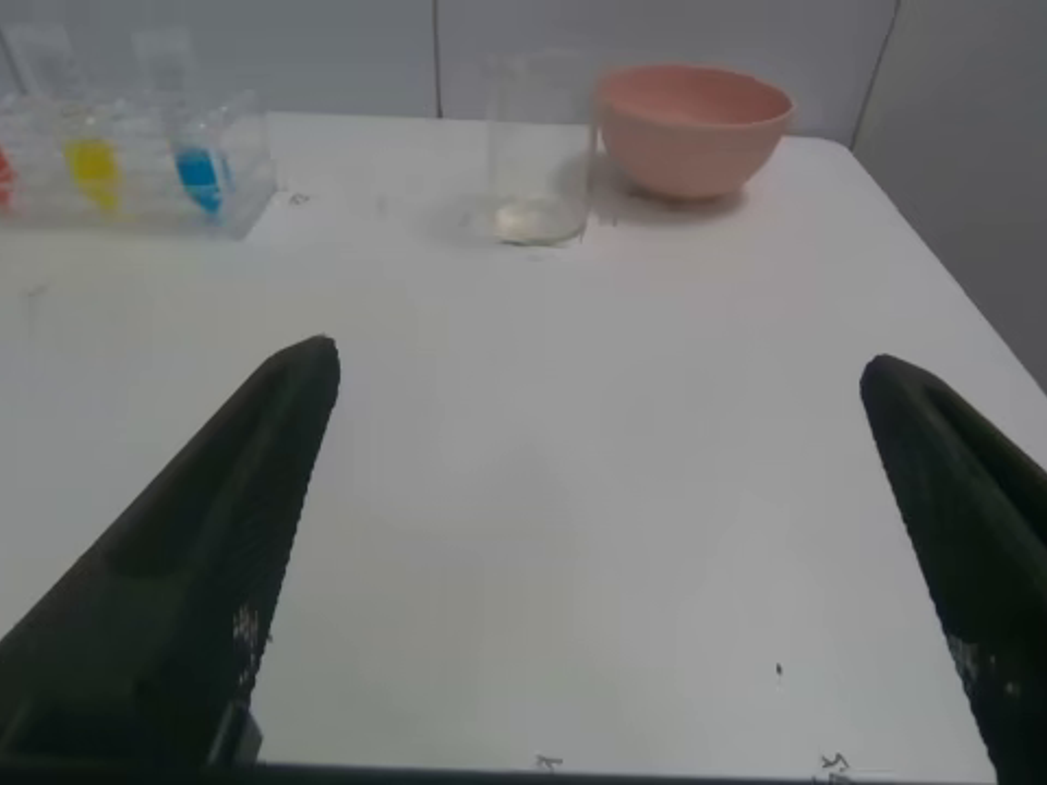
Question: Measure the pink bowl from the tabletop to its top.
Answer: About 7.4 cm

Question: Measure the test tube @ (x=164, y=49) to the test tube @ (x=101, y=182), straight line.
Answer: About 11.0 cm

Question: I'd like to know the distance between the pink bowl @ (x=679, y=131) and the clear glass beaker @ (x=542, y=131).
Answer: About 9.5 cm

